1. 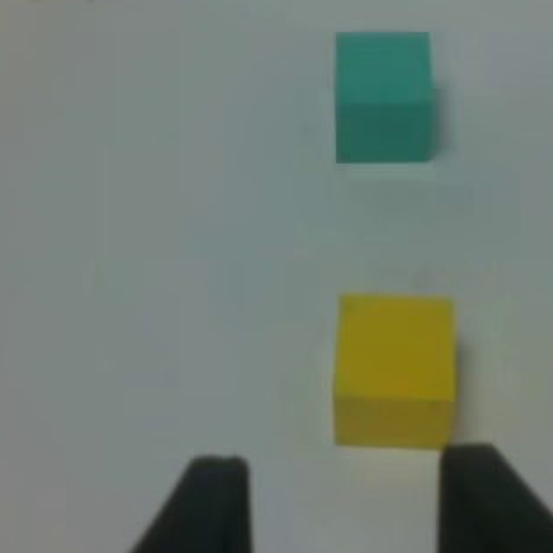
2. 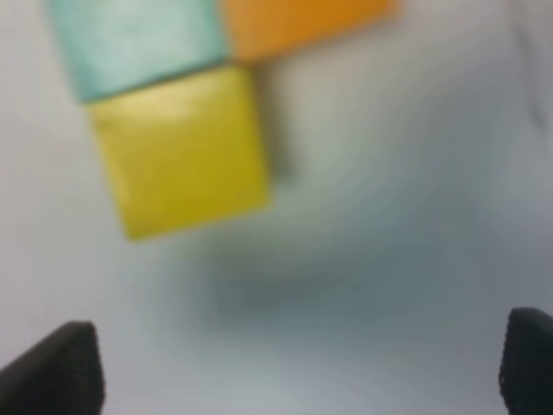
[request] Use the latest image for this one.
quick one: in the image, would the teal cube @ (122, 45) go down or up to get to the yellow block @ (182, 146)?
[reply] down
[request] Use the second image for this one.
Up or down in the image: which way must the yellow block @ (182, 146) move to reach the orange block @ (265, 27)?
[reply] up
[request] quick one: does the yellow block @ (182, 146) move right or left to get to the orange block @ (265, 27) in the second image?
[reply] right
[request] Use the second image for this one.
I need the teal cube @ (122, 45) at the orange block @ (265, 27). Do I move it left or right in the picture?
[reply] right
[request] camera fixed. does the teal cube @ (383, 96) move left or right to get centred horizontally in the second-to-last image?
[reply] left
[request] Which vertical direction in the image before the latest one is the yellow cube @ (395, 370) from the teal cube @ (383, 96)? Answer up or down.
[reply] down
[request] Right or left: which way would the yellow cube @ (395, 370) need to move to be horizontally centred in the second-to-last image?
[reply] left
